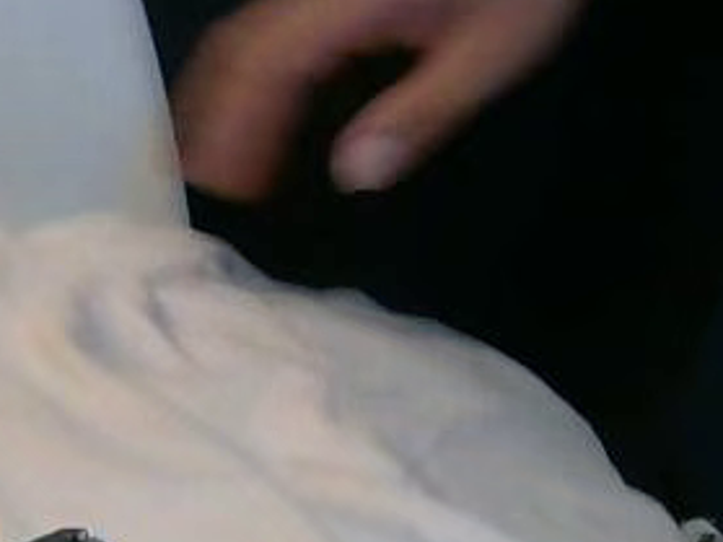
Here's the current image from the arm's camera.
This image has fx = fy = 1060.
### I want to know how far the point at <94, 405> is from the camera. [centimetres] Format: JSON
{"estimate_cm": 24}

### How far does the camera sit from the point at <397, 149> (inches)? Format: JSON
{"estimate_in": 13}

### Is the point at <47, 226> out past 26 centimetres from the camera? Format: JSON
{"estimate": true}

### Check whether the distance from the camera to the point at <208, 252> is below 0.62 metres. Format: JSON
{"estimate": true}

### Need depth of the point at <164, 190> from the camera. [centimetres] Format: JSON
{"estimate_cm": 47}

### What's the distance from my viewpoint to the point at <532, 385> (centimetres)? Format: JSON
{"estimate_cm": 43}

